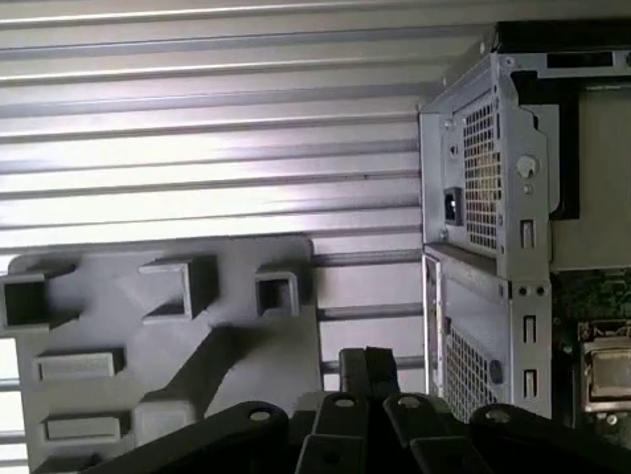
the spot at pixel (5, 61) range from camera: 37.1 centimeters.
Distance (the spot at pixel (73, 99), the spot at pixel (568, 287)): 37.6 centimeters.
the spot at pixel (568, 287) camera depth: 36.5 centimeters.
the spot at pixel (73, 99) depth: 37.2 centimeters.
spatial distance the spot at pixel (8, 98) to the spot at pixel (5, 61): 2.6 centimeters.
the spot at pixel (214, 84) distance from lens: 37.0 centimeters.
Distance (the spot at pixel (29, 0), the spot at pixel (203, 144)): 15.9 centimeters.
